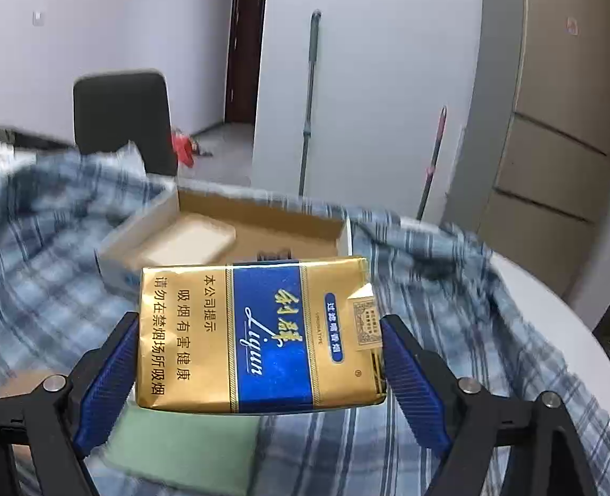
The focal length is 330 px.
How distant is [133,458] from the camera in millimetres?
158

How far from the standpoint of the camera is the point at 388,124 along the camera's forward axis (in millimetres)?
1323

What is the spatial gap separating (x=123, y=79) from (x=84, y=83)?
0.475 feet

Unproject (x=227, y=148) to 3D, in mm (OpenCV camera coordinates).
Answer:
(-792, -1041, 3225)

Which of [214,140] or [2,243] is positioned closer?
[2,243]

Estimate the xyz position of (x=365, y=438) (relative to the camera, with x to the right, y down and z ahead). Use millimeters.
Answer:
(49, 140, 209)

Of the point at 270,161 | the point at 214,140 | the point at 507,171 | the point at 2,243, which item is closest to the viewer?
the point at 2,243

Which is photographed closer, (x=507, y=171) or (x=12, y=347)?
(x=12, y=347)

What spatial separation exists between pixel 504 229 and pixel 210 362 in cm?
112.1

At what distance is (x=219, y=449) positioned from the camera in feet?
0.584

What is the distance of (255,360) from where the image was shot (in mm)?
103

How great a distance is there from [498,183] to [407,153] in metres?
0.543

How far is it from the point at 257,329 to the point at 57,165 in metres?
0.423

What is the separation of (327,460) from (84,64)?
2.340 meters

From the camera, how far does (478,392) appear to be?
0.238ft

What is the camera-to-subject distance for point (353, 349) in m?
0.108

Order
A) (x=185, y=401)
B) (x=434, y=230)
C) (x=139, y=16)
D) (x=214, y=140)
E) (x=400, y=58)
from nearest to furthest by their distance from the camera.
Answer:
(x=185, y=401), (x=434, y=230), (x=400, y=58), (x=139, y=16), (x=214, y=140)

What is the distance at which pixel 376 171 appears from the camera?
4.709 ft

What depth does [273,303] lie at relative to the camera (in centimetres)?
11.3

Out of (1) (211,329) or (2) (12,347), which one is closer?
(1) (211,329)

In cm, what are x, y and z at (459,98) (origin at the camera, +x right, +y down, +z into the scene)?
(69.4, -62.5, 120.1)

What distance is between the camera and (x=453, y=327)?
1.024 feet

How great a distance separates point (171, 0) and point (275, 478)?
10.610 ft
